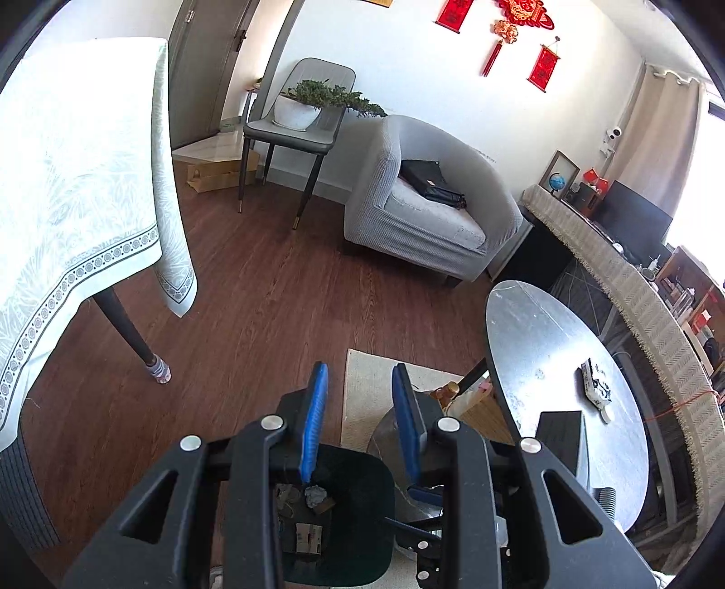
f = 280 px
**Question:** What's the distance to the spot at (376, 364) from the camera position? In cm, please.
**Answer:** About 87.8 cm.

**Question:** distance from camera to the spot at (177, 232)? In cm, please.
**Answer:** The spot at (177, 232) sits about 32.9 cm away.

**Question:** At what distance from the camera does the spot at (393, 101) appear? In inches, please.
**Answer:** Roughly 48.8 in from the viewpoint.

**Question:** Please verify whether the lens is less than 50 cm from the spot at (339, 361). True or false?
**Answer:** false

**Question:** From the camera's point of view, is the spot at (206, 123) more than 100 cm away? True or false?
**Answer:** true

